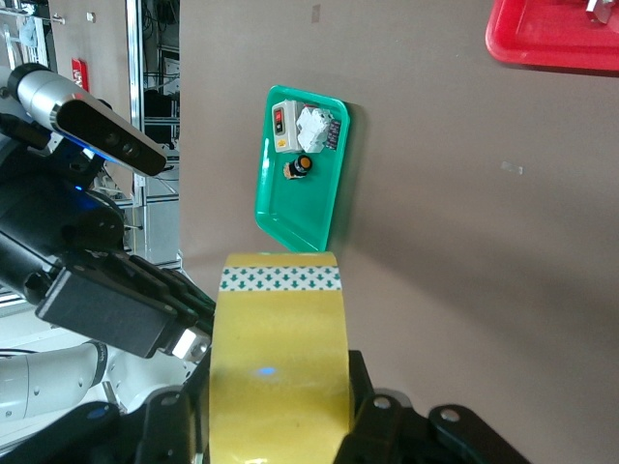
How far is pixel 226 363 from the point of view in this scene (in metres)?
0.127

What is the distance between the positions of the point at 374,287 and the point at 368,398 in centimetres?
58.6

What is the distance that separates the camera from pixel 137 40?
1712 millimetres

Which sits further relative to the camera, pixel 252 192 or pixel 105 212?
pixel 252 192

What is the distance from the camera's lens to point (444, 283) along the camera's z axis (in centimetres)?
57.6

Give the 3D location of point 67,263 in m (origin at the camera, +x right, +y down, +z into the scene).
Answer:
(-0.136, 0.017, 0.206)

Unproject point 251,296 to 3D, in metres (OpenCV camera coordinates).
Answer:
(-0.022, 0.023, 0.140)

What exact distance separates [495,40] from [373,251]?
374mm

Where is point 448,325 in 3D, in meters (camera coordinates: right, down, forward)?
(0.212, 0.143, 0.581)

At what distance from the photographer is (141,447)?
91 mm

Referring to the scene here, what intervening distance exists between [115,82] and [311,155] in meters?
1.726

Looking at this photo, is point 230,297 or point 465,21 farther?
point 465,21

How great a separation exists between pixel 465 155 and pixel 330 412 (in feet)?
1.570

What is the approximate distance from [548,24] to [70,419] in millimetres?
544

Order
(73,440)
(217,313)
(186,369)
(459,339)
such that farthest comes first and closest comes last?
(186,369) > (459,339) > (217,313) > (73,440)

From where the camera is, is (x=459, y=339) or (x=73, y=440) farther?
(x=459, y=339)

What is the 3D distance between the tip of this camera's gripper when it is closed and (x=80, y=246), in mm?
162

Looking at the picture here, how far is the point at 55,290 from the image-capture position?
0.604 ft

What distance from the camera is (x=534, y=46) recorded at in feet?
1.401

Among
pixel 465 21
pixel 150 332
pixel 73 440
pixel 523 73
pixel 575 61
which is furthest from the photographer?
pixel 465 21

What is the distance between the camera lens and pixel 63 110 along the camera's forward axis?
0.653 ft

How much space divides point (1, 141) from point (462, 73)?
513 millimetres

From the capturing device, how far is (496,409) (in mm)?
535

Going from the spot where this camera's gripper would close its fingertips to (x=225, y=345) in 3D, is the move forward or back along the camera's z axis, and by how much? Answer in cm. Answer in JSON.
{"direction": "back", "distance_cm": 3.4}

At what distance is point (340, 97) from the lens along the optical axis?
2.283 feet

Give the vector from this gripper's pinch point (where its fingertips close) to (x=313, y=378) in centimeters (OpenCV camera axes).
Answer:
(1.1, -1.0, -3.7)

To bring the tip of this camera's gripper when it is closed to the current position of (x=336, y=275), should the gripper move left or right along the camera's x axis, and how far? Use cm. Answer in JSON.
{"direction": "right", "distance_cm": 2.0}
